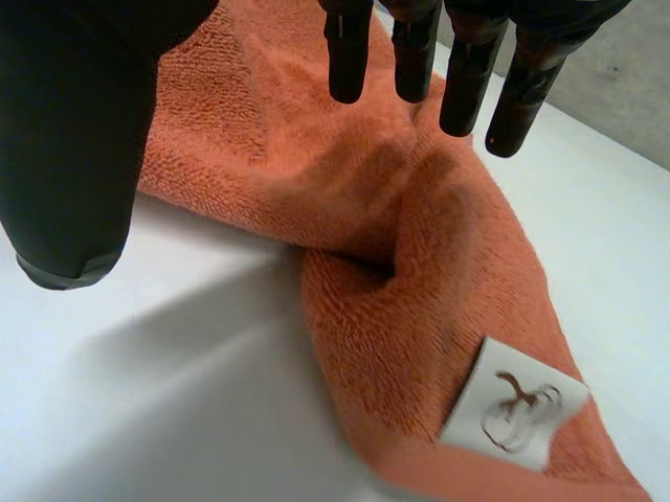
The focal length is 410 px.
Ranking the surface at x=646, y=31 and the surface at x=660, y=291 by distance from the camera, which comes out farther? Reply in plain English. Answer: Between the surface at x=646, y=31 and the surface at x=660, y=291, the greater distance from the camera belongs to the surface at x=646, y=31.
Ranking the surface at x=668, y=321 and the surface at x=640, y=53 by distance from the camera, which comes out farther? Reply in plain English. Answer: Between the surface at x=668, y=321 and the surface at x=640, y=53, the greater distance from the camera belongs to the surface at x=640, y=53.
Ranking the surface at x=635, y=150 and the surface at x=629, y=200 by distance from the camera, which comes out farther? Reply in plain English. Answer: Between the surface at x=635, y=150 and the surface at x=629, y=200, the greater distance from the camera belongs to the surface at x=635, y=150.
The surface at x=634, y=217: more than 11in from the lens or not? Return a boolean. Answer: true
